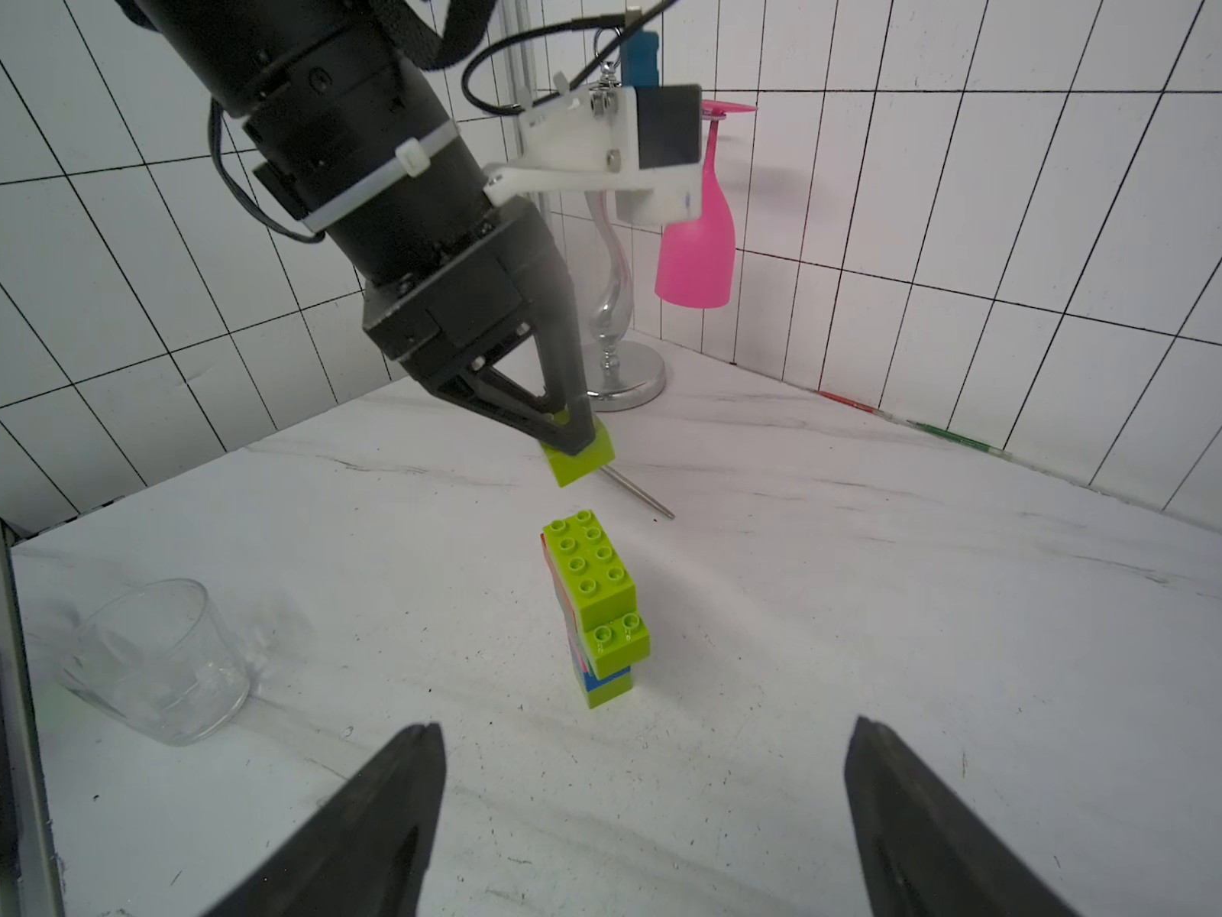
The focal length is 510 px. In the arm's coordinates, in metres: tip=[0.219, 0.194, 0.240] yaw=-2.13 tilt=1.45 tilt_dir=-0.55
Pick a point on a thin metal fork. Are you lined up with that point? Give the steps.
Thin metal fork: at (641, 495)
Where the gripper would land, going straight down: below the picture
Gap right in the picture ≈ -0.016 m
Gap up in the picture ≈ 0.343 m
Picture right, in the arm's axes = (cos(yaw), sin(yaw)) = (cos(-2.13), sin(-2.13)) = (-0.531, -0.848)
Picture up, in the arm's axes = (-sin(yaw), cos(yaw)) = (0.848, -0.531)
Move = gap right * picture right + gap up * picture up = -0.016 * (-0.531, -0.848) + 0.343 * (0.848, -0.531) = (0.299, -0.169) m
Target = tip + move = (0.219, 0.194) + (0.299, -0.169) = (0.518, 0.025) m
Length of the move = sqrt(0.299^2 + (-0.169)^2) = 0.343 m
Lined up (within 0.02 m)? 0.343 >= 0.02, so no
